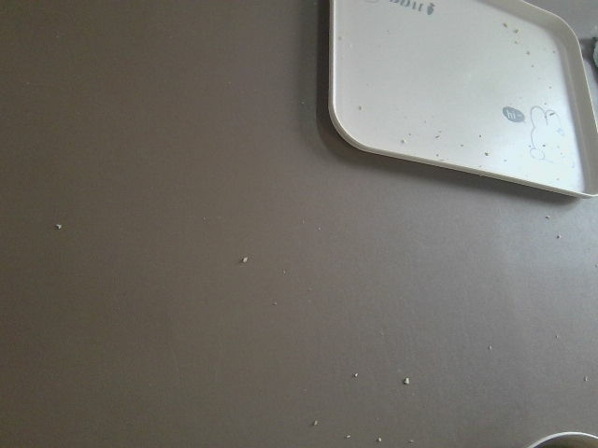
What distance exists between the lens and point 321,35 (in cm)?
36.7

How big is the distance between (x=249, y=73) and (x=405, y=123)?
0.137 meters

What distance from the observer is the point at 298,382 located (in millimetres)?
280

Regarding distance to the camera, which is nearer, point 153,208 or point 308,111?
point 153,208

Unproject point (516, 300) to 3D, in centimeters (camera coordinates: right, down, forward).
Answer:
(18.2, 6.2, 36.5)

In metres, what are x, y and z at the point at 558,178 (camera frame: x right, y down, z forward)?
(0.252, -0.047, 0.422)

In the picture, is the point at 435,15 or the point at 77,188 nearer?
the point at 77,188

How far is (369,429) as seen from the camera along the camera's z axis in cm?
28.8

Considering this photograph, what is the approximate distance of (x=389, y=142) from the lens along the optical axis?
0.357m

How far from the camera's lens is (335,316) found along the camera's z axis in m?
0.301

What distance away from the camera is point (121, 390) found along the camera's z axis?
0.797ft

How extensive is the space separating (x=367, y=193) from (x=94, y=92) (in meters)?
0.205

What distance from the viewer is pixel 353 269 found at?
317mm

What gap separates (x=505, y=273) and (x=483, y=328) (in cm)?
5.5

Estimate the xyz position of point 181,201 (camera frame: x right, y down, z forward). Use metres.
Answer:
(-0.077, -0.017, 0.285)

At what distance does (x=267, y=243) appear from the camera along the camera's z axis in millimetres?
298

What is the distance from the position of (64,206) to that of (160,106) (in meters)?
0.092

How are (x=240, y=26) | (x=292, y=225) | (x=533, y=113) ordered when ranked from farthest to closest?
1. (x=533, y=113)
2. (x=240, y=26)
3. (x=292, y=225)

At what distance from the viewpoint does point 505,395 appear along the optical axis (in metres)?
0.335

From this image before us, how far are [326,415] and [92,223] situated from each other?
0.189m

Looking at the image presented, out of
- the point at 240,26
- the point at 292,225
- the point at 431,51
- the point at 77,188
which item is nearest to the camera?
the point at 77,188

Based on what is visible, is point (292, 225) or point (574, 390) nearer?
point (292, 225)

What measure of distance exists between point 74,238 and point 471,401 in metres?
0.295
